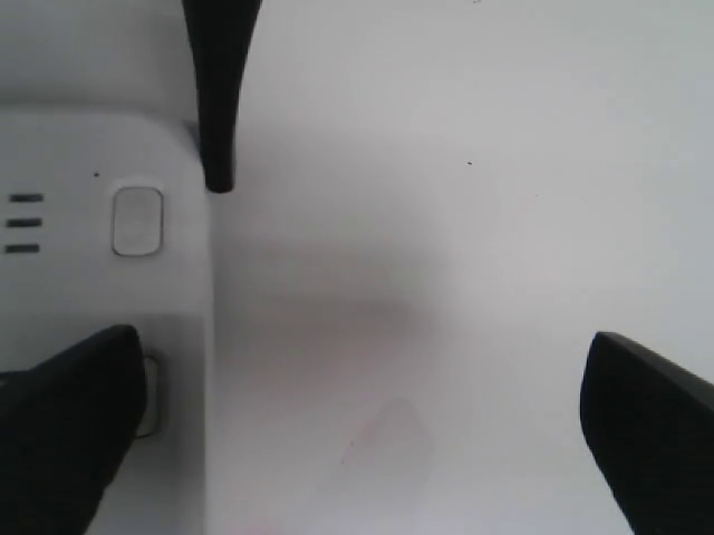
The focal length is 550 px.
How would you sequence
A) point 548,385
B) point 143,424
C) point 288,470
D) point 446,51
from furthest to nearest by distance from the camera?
1. point 446,51
2. point 548,385
3. point 288,470
4. point 143,424

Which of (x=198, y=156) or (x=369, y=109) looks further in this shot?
(x=369, y=109)

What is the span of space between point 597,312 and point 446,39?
109 mm

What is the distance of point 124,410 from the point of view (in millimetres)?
113

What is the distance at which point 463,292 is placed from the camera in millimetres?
177

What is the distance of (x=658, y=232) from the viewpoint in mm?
197

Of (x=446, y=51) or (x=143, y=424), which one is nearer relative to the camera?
(x=143, y=424)

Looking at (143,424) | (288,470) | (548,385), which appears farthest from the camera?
(548,385)

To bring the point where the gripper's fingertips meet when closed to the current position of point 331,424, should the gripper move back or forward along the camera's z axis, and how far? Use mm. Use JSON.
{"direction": "forward", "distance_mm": 40}

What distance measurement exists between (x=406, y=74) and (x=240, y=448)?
132 mm

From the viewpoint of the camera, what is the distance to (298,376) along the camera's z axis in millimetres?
161

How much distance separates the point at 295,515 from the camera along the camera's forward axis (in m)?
0.15

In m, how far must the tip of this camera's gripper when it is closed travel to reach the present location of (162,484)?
0.05

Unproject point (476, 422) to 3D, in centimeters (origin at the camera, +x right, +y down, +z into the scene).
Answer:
(3.7, 5.4, 16.8)

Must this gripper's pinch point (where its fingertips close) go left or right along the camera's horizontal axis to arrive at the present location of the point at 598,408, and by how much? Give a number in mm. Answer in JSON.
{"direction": "right", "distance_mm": 48}

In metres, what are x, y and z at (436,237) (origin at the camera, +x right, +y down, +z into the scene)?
(0.026, -0.002, 0.180)

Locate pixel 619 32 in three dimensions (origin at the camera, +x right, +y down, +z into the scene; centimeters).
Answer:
(10.2, -8.3, 21.6)

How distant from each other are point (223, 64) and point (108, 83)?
2.66 inches

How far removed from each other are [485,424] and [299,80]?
0.12 metres

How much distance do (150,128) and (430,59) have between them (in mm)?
102

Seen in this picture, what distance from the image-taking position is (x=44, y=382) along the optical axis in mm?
90

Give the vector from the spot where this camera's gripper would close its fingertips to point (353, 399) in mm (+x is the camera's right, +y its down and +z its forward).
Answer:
(-3, 12, 43)

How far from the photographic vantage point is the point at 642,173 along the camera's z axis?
0.662 ft

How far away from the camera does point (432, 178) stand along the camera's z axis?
185 mm

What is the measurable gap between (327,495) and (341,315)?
0.05m

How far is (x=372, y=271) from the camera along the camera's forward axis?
0.568 feet

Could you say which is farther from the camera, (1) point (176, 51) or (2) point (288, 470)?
(1) point (176, 51)
